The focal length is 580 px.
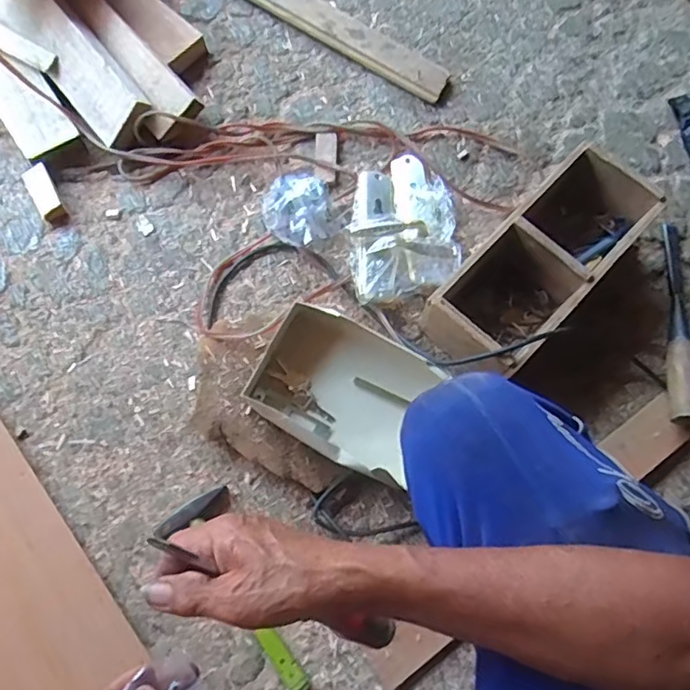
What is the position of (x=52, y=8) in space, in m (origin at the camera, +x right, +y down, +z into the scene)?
(-0.396, -0.455, 0.784)

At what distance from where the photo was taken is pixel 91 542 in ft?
2.185

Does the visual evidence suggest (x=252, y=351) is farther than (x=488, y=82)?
No

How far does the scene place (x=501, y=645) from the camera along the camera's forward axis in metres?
0.358

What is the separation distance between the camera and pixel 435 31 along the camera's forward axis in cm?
87.2

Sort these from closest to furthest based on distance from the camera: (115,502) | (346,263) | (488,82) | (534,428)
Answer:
(534,428) → (115,502) → (346,263) → (488,82)

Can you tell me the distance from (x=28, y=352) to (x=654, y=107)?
928 mm

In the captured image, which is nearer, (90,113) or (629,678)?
(629,678)

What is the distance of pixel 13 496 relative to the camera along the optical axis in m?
0.615

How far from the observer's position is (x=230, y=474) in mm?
694

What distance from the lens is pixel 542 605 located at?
34.4 centimetres

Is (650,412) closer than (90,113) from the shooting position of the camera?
Yes

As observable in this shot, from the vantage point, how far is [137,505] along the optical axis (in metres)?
0.682

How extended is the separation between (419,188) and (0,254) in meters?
0.563

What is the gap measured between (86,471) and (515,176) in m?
0.678

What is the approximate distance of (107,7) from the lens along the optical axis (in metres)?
0.819

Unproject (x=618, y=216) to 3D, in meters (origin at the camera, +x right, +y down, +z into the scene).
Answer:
(0.348, -0.164, 0.737)

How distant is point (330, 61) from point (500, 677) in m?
0.807

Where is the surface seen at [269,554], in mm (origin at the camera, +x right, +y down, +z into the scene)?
(-48, 132, 366)

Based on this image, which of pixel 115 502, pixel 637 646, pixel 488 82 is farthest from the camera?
pixel 488 82

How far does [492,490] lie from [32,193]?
698mm

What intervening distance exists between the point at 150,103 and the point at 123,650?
25.99 inches

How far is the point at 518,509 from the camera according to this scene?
1.352 feet
